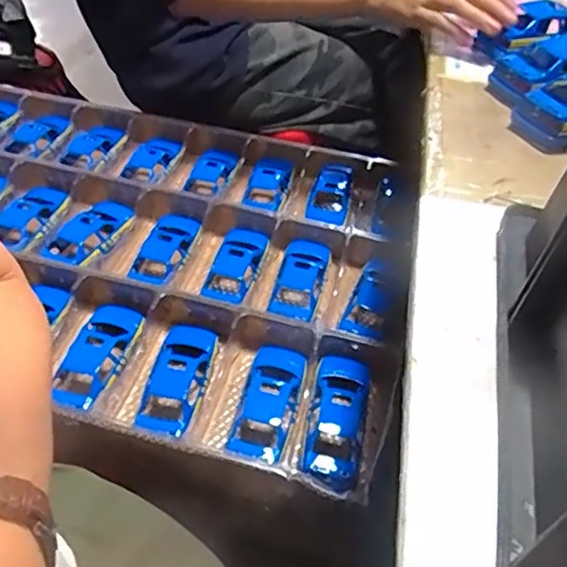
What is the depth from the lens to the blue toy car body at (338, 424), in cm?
52.1
